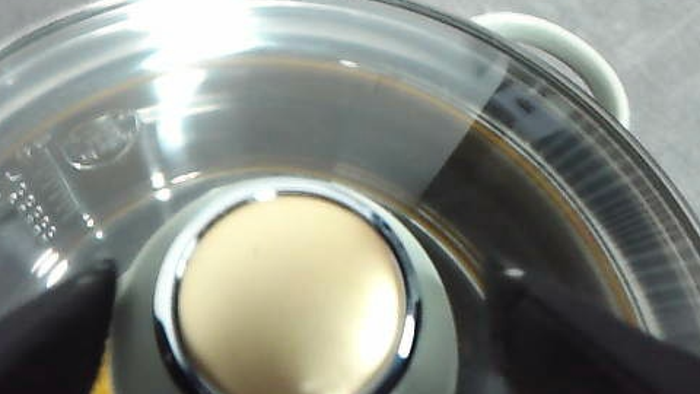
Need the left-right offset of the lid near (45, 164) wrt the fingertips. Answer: 7.9 cm to the left.
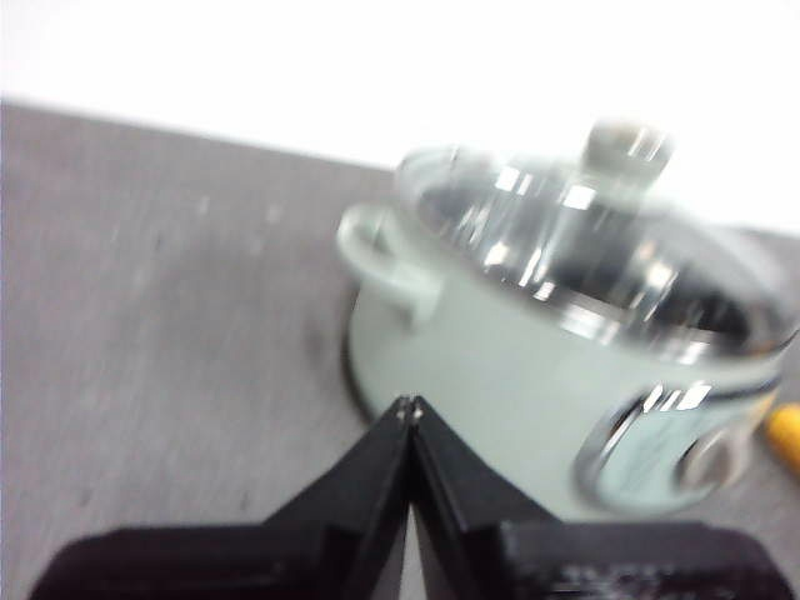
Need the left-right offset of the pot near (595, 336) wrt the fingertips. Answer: 7.9 cm to the right.
